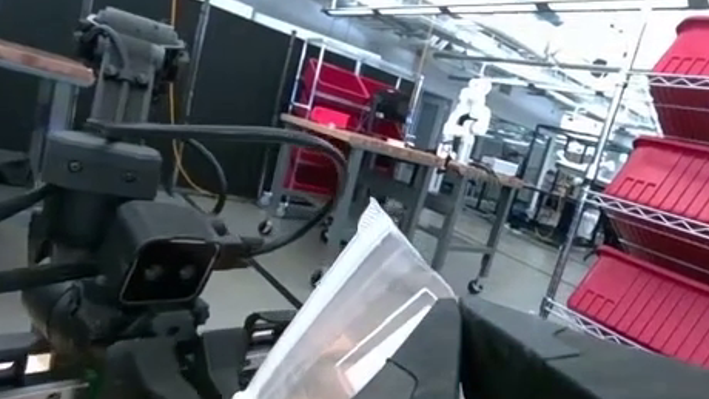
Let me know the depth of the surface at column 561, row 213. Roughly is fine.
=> 5.3 meters
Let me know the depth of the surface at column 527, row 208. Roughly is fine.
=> 5.5 meters
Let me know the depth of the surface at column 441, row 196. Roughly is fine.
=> 3.6 meters
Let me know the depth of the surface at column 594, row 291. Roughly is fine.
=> 1.3 meters
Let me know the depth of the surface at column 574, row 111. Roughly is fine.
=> 5.3 meters
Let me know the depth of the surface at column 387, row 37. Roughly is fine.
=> 5.4 meters
